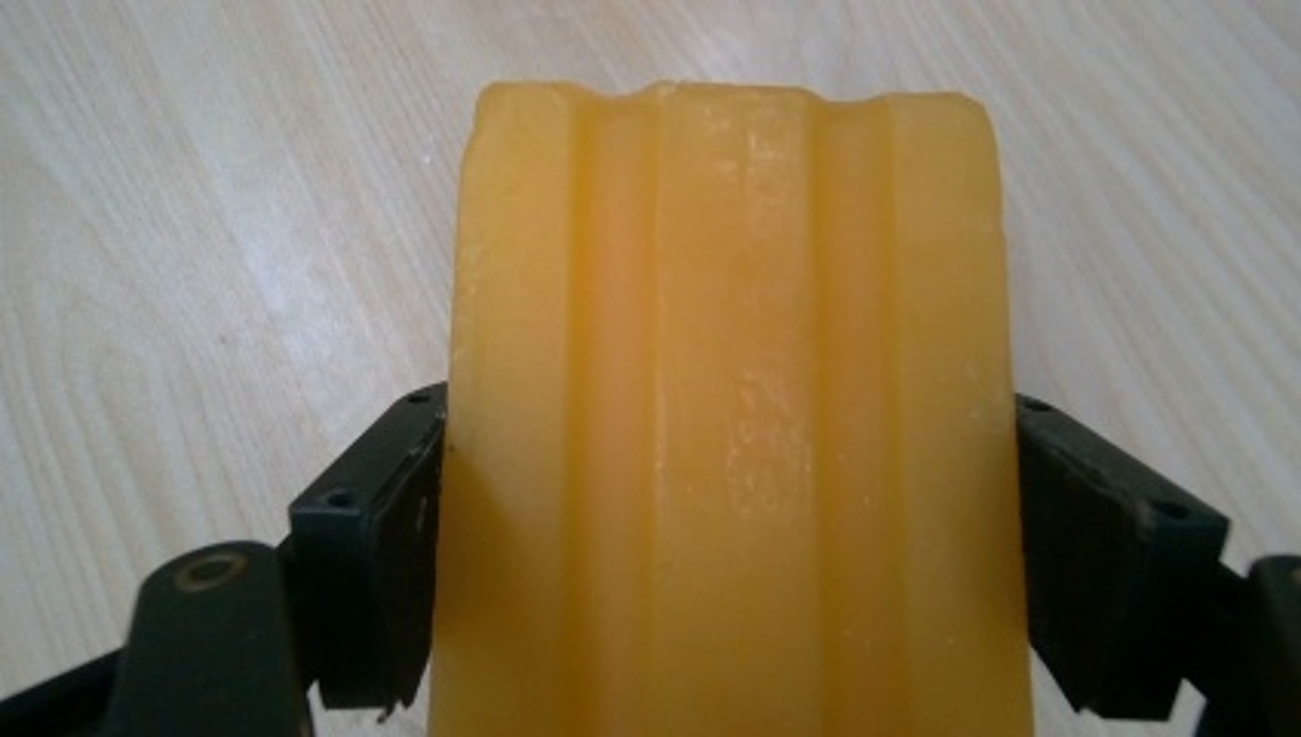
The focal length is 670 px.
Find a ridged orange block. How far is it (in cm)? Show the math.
Pixel: (734, 416)
Endpoints: (449, 409), (1014, 409)
Size in pixels = 1014 - 449 = 565 px
Physical size ~ 6.7 cm
Distance from the camera = focal length * physical size / size in pixels = 670 * 6.7 / 565 = 7.9 cm
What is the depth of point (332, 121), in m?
0.155
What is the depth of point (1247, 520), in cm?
14.8
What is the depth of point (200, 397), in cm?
14.6
